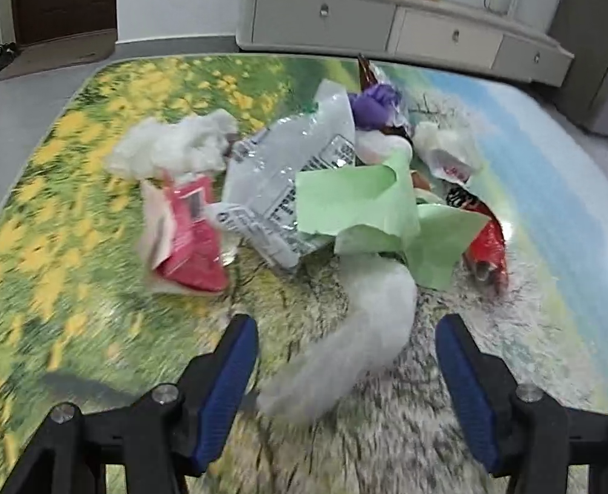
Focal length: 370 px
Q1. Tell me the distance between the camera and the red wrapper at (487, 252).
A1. approximately 18.6 cm

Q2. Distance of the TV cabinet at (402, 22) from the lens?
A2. approximately 133.4 cm

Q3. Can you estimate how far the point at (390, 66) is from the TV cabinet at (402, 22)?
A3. approximately 120.3 cm

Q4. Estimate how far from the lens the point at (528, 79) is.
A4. approximately 161.5 cm

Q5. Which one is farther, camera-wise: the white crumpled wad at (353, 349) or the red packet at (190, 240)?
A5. the red packet

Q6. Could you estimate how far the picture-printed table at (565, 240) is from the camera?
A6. approximately 23.8 cm

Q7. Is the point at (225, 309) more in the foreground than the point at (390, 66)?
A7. yes

